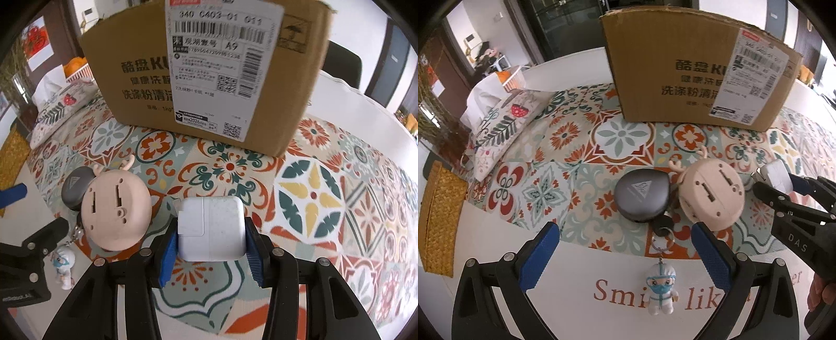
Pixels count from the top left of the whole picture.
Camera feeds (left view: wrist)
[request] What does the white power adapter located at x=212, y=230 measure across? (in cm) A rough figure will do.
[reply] 4 cm
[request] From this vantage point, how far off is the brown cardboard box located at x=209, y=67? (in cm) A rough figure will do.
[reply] 10 cm
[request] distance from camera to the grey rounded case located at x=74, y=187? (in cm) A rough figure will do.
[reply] 13 cm
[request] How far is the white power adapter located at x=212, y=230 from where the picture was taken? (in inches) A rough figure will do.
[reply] 4 in
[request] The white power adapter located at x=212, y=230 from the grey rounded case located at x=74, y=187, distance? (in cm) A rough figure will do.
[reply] 15 cm
